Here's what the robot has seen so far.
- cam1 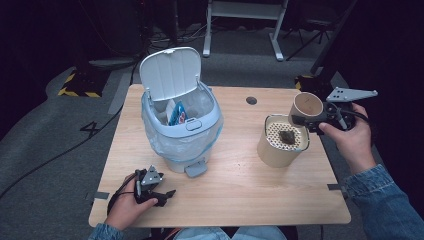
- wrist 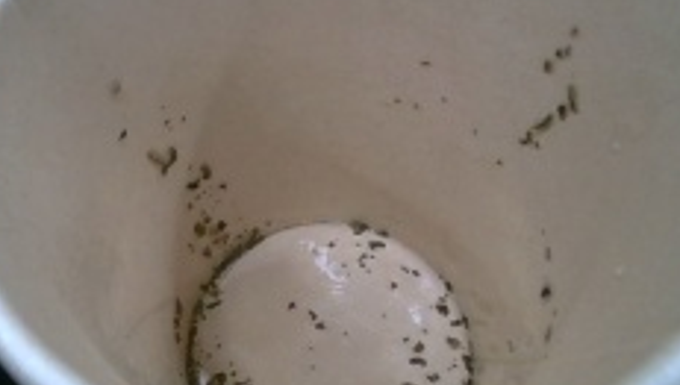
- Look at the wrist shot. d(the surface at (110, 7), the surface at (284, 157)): 75 mm
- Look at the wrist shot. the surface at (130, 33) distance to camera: 98 mm
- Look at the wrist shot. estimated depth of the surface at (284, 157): 160 mm
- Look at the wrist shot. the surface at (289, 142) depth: 157 mm
